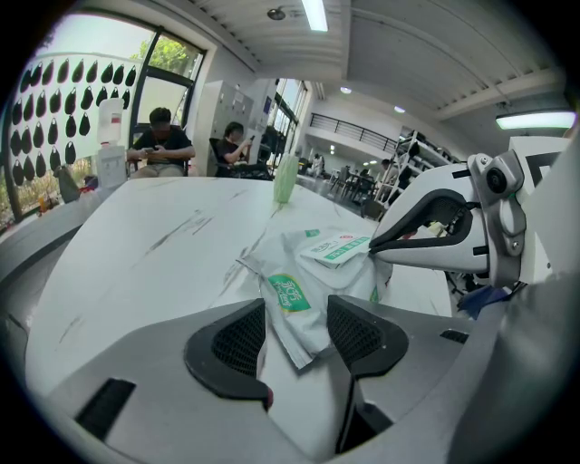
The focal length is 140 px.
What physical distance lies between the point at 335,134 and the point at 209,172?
18.325ft

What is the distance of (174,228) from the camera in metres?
0.162

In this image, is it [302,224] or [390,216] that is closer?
[390,216]

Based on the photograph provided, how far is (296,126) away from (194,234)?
6865mm

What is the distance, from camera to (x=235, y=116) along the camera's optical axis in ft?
5.881

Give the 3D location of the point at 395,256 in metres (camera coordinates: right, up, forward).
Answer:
(0.090, -0.023, 0.104)

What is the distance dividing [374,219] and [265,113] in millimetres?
3810

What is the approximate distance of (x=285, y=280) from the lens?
0.344 ft

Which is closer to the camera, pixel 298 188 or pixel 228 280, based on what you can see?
pixel 228 280

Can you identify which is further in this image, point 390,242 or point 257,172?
point 257,172

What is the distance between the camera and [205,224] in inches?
7.63

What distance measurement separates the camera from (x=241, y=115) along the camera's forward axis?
6.248 ft

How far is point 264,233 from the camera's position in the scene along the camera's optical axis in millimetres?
219

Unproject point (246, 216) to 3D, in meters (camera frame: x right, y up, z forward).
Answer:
(-0.088, 0.028, 0.255)

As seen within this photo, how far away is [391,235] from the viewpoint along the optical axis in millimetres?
109

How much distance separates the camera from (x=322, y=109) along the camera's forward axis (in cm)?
476.8

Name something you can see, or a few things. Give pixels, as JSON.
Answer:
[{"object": "lid", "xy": [338, 248]}]

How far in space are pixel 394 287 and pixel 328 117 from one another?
23.012 feet
